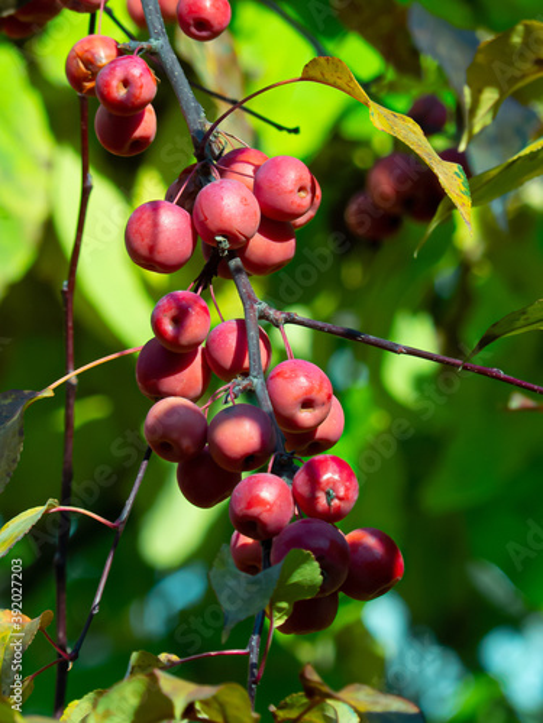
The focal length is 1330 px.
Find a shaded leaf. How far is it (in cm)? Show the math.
Pixel: (394, 129)
Edges: (314, 58), (469, 197)
Size in pixels = √((469 - 314)² + (197 - 58)²) = 208 px
True size ≈ 6.3 cm
Distance from the camera = focal length · true size / size in pixels = 1330 · 6.3 / 208 = 40.3 cm
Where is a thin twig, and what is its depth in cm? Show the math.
Pixel: (71, 412)
Edges: (58, 712), (80, 96)
Size in pixels = √((80 - 58)² + (712 - 96)²) = 616 px
True size ≈ 22.8 cm
Distance from the camera = focal length · true size / size in pixels = 1330 · 22.8 / 616 = 49.2 cm
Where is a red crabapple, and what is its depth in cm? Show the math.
Pixel: (319, 547)
Edges: (284, 528), (346, 571)
Size in pixels = √((346 - 284)² + (571 - 528)²) = 75 px
True size ≈ 2.1 cm
Distance from the camera = focal length · true size / size in pixels = 1330 · 2.1 / 75 = 37.2 cm
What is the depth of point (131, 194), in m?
0.649
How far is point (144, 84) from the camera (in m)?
0.428
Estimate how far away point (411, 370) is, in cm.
73.4
